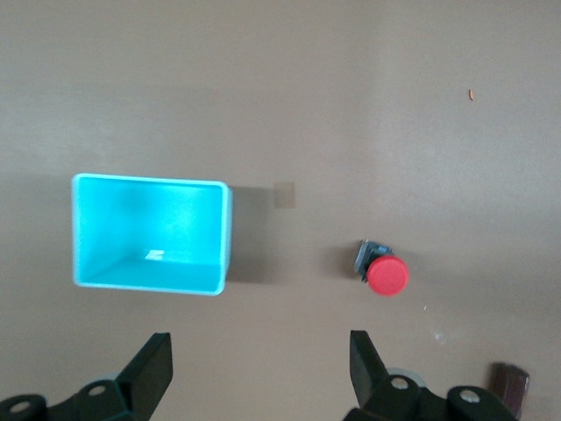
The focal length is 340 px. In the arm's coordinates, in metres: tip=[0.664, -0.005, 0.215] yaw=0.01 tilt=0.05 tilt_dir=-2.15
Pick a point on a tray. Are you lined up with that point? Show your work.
Tray: pixel (152, 233)
Going straight down, the gripper lands at: (279, 243)
Error right in the picture: about -0.147 m
Error up in the picture: about 0.013 m
Picture right, in the arm's axes = (cos(yaw), sin(yaw)) = (cos(0.01), sin(0.01)) = (1.000, 0.010)
Picture up, in the arm's axes = (-sin(yaw), cos(yaw)) = (-0.010, 1.000)
Move = error right * picture right + error up * picture up = -0.147 * (1.000, 0.010) + 0.013 * (-0.010, 1.000) = (-0.147, 0.012) m
Goal = tip + move = (0.664, -0.005) + (-0.147, 0.012) = (0.517, 0.007) m
Distance to move = sqrt((-0.147)^2 + 0.012^2) = 0.147 m
Lined up (within 0.02 m)? 0.147 >= 0.02, so no
